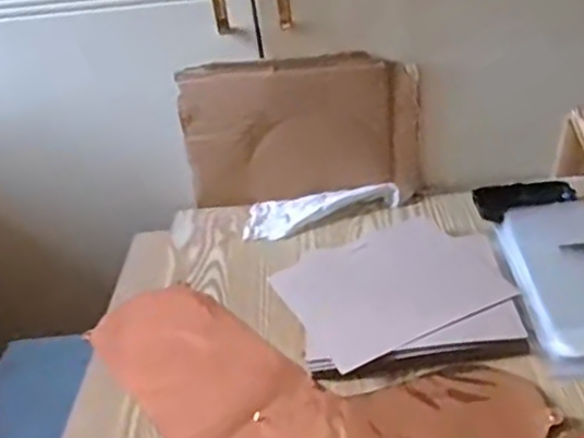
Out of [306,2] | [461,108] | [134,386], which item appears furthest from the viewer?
[461,108]

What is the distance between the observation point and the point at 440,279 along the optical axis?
72.3cm

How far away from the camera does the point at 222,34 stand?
814 mm

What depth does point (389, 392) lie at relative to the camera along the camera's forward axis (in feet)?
2.038

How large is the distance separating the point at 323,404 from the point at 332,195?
12.45 inches

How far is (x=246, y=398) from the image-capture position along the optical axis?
639 mm

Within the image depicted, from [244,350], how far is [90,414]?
14.6cm

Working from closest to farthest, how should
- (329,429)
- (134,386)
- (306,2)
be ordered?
(329,429) < (134,386) < (306,2)

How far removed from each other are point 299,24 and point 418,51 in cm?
14.6

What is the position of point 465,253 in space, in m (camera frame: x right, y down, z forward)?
(0.181, 0.036, 0.751)

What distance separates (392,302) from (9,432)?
1.201ft

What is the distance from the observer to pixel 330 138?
887 millimetres

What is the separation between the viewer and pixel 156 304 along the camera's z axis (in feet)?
2.534

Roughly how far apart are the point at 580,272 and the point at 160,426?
41.7 cm

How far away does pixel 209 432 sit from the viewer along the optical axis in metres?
0.607

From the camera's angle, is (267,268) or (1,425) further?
(267,268)

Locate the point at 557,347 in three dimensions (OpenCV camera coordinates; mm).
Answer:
(233, 112, 631)

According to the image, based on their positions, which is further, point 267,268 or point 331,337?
point 267,268

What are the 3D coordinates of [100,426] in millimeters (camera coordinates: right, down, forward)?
(-163, 177, 641)

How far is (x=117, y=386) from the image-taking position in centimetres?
67.5

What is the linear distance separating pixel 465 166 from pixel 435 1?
0.207 meters

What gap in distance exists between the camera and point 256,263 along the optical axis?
32.30 inches

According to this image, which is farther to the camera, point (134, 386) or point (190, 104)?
point (190, 104)
